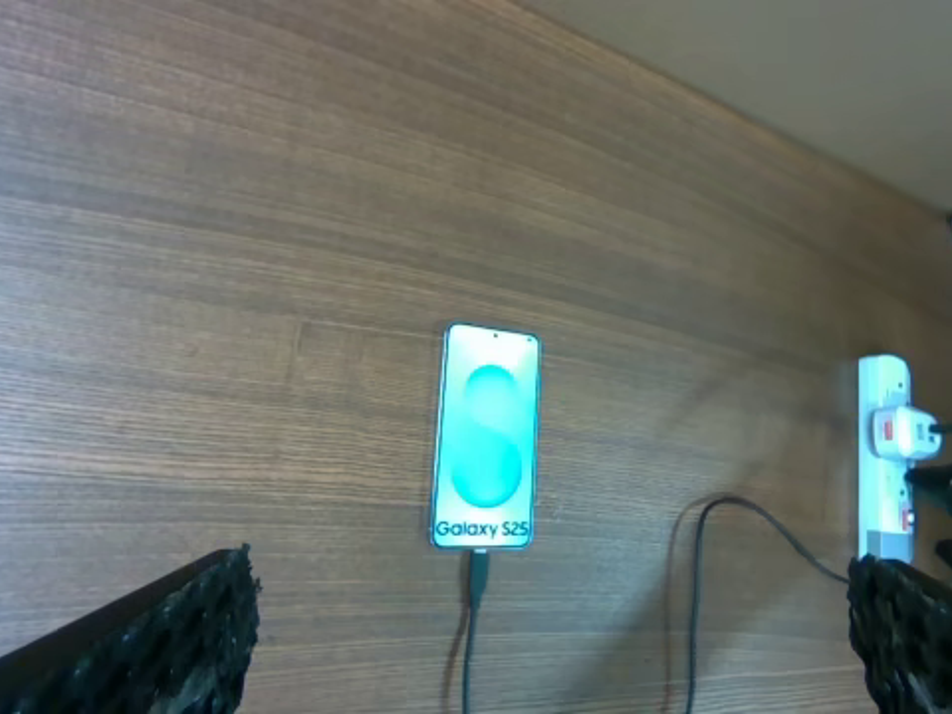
Q: How distant is the phone at pixel (488, 403) from the gripper fingertips? Answer in a sentence.
A: It's 0.342 metres.
